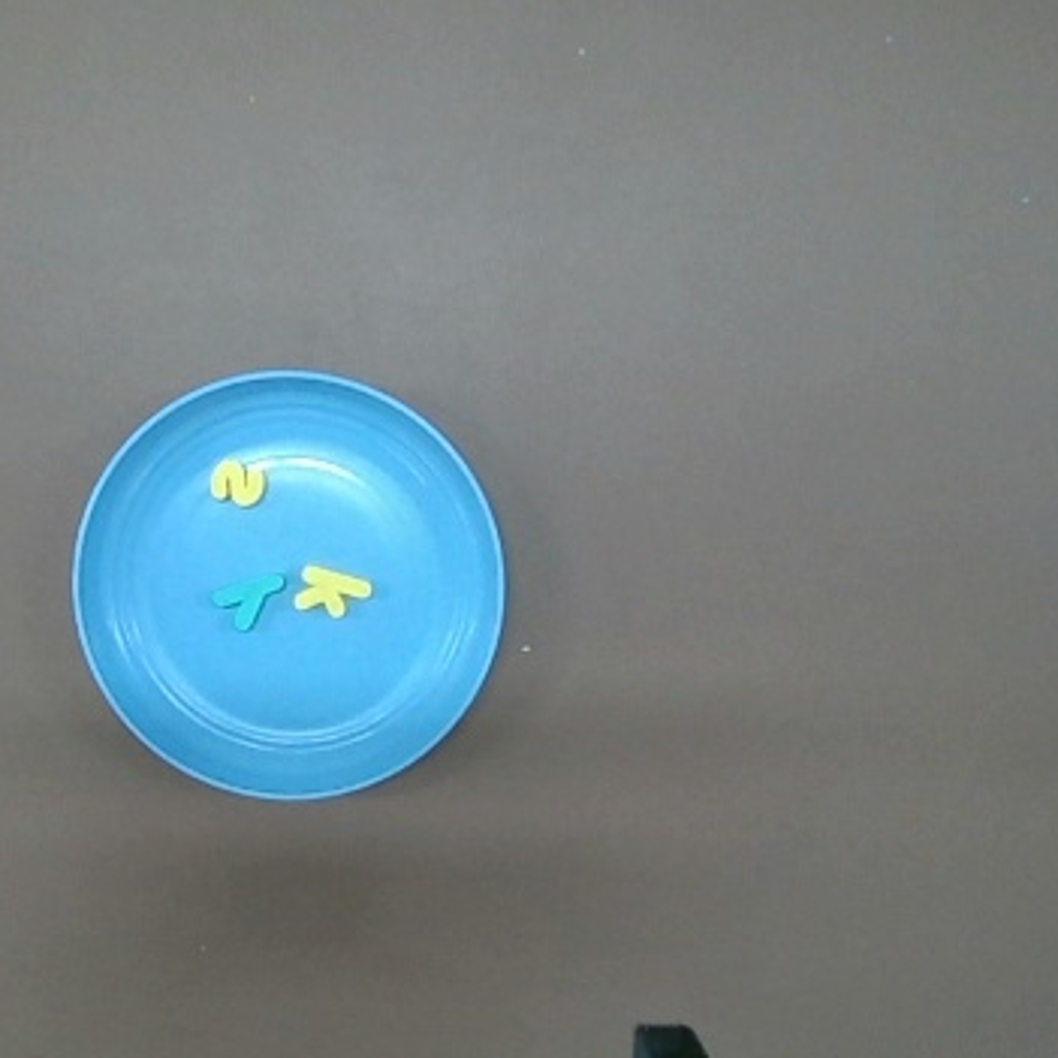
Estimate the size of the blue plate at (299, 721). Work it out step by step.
Actual size ~ 19.8 cm
Edge pixels: (136, 433), (441, 738)
Size in the image = sqrt((441 - 136)**2 + (738 - 433)**2) = 431 px
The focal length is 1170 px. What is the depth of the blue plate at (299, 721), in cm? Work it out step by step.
Distance from the camera = focal length * actual size / size in the image = 1170 * 19.8 / 431 = 53.7 cm
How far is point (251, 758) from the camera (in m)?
0.56
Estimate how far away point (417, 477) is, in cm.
54.0
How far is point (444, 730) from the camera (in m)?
0.54
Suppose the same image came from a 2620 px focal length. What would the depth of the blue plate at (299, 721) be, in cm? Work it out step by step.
Distance from the camera = focal length * actual size / size in the image = 2620 * 19.8 / 431 = 120.4 cm
